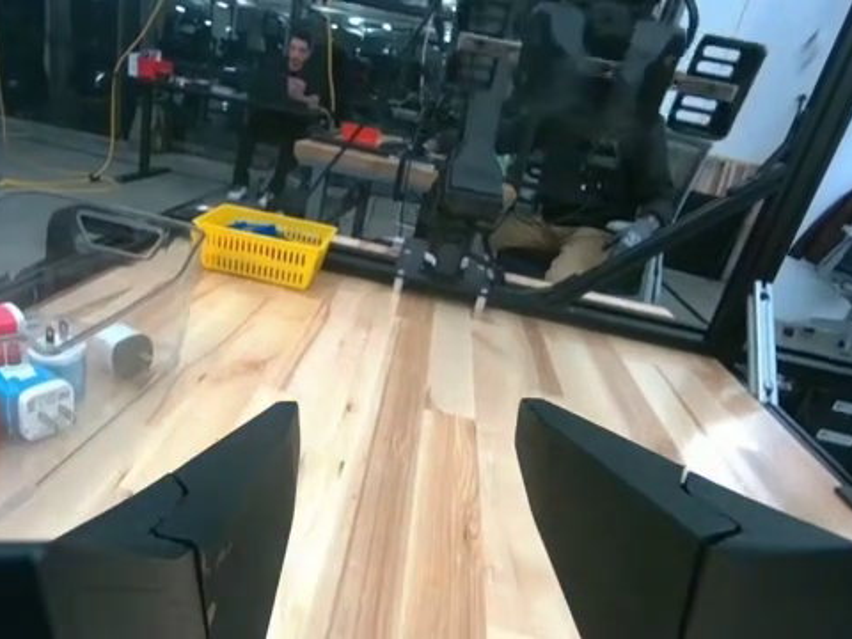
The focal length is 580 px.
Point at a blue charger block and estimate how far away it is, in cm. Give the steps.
Location: (34, 396)
Edge pixels: (17, 364), (51, 435)
Size in pixels = sqrt((51 - 17)^2 + (435 - 364)^2) = 79 px
Physical size ≈ 4.8 cm
Depth = focal length * physical size / size in pixels = 580 * 4.8 / 79 = 35.2 cm
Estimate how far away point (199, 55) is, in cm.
447.3
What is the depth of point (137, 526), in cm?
6.0
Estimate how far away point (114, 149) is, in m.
4.901
